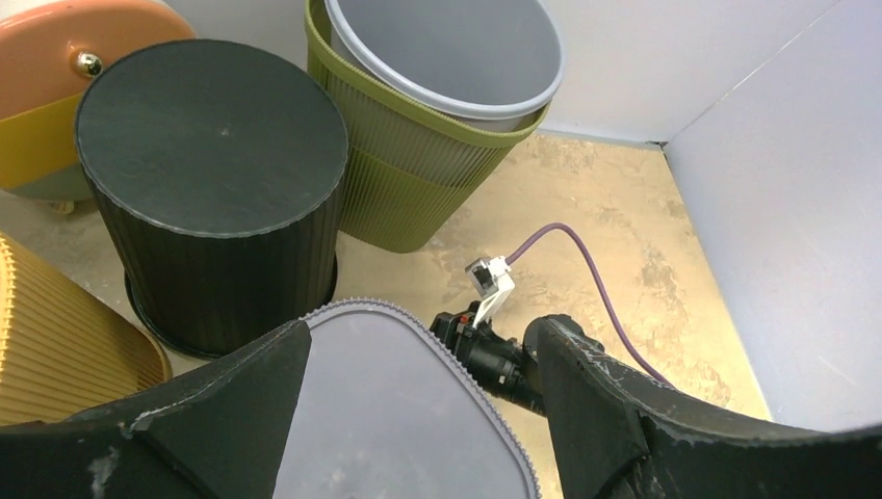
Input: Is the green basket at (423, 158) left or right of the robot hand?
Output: For the green basket, it's left.
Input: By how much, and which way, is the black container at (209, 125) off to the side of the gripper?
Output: It comes to 171 mm to the left.
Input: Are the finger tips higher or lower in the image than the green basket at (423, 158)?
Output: In the image, the finger tips appear lower than the green basket at (423, 158).
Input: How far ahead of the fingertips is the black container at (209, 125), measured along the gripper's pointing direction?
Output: 213 mm along the approach axis.
